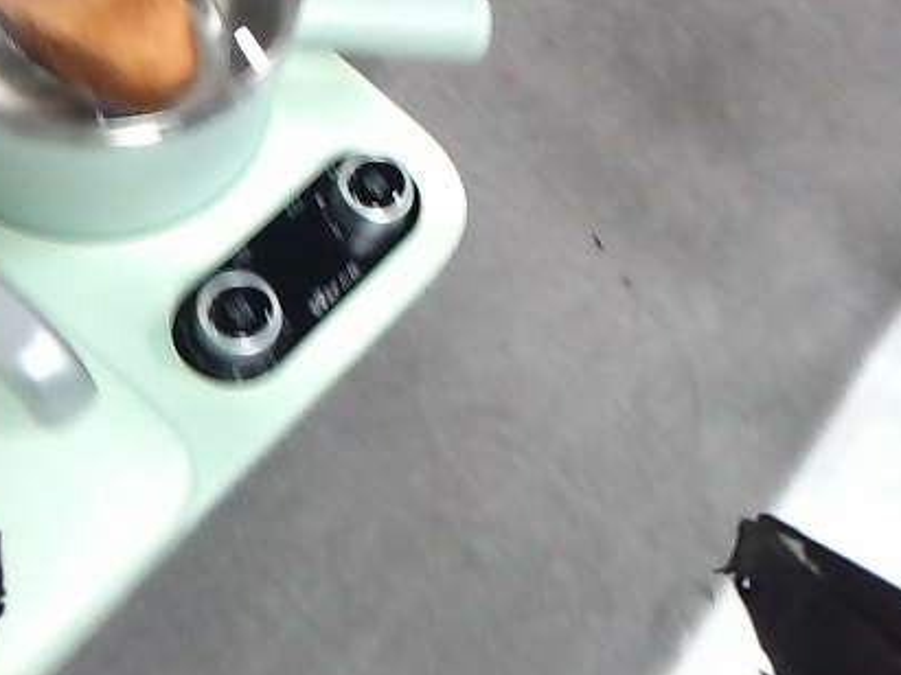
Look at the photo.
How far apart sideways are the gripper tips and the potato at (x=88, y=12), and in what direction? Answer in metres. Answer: 0.098 metres left
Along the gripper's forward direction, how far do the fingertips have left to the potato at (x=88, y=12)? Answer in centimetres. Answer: 25.3 centimetres
